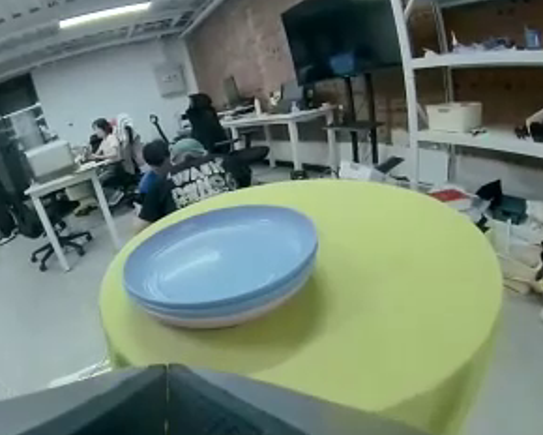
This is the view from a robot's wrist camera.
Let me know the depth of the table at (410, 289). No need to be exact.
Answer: It's about 0.3 m away.
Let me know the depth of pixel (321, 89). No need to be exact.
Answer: It's about 2.9 m away.
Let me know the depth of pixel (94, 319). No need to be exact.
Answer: It's about 1.4 m away.
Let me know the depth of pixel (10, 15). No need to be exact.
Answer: It's about 2.0 m away.
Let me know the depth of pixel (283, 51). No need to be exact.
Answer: It's about 3.2 m away.
